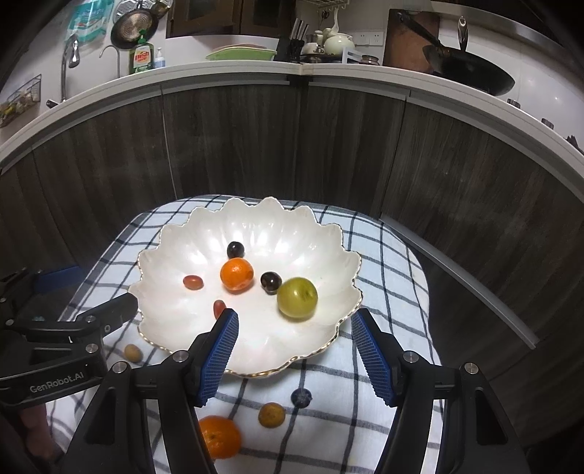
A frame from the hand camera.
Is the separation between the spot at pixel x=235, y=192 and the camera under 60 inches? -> Yes.
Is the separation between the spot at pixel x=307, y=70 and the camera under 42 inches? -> Yes.
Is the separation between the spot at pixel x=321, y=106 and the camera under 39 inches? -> Yes.
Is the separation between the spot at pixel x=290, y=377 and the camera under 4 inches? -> No.
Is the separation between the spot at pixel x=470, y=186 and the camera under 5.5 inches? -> No.
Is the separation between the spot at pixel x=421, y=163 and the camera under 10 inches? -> No.
